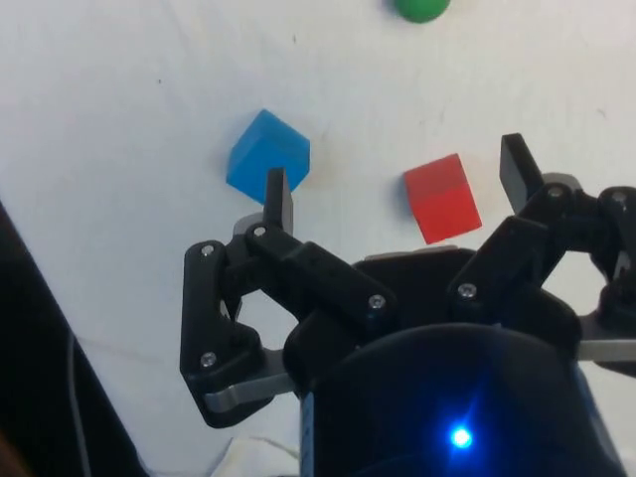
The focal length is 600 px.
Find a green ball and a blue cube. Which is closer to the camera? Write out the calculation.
Green ball: pixel (415, 15), depth: about 41.2 cm
Blue cube: pixel (270, 144), depth: about 46.7 cm
Depths: 41.2 < 46.7
Closer: green ball
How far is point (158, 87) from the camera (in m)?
0.488
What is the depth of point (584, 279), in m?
0.612
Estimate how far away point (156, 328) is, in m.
0.668
